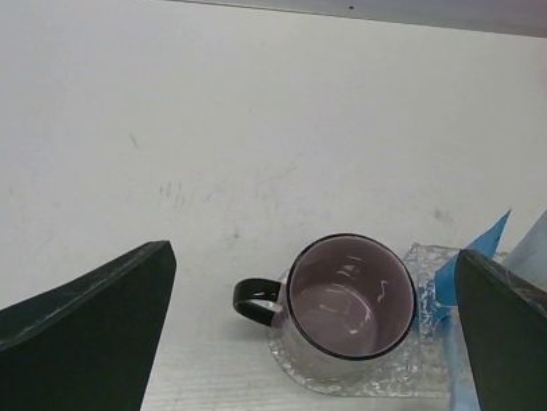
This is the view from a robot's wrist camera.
end effector lateral offset to the mauve cup @ (346, 299): Right: 0.017 m.
the mauve cup @ (346, 299) camera distance: 0.432 m.
